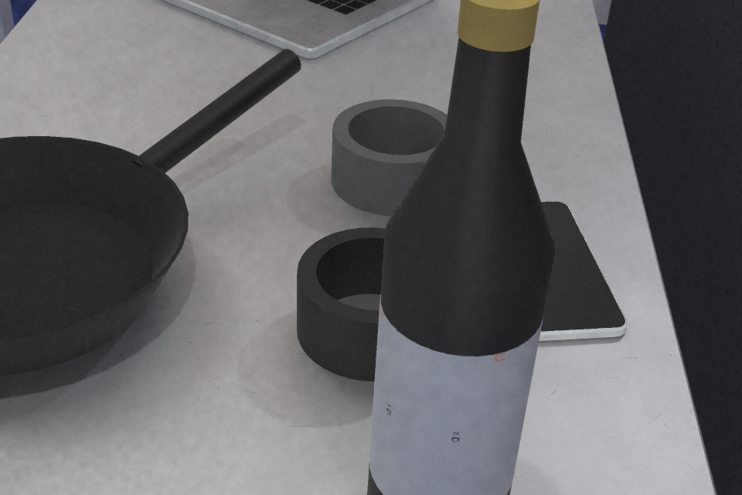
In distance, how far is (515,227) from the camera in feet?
1.426

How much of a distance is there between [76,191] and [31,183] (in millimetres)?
35

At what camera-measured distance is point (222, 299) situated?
2.353ft

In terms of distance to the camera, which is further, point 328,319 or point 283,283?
point 283,283

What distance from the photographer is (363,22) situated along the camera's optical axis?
41.98 inches

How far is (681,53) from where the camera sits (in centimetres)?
174.2

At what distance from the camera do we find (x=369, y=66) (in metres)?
1.013

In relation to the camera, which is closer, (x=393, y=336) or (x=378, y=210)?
(x=393, y=336)

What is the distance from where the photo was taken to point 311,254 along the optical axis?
684 millimetres

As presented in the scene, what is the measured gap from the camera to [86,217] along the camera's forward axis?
0.781 metres

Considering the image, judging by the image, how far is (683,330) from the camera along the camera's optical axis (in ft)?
5.227

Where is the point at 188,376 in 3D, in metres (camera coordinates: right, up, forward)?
(-0.114, -0.080, 0.655)

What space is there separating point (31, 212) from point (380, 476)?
0.388 m

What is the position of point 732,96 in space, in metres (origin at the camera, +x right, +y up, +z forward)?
(0.498, 0.208, 1.443)

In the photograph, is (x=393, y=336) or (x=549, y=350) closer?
(x=393, y=336)

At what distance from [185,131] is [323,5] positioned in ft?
1.155

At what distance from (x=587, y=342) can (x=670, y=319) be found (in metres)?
0.068

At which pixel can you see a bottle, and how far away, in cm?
(464,280), 43.6 cm
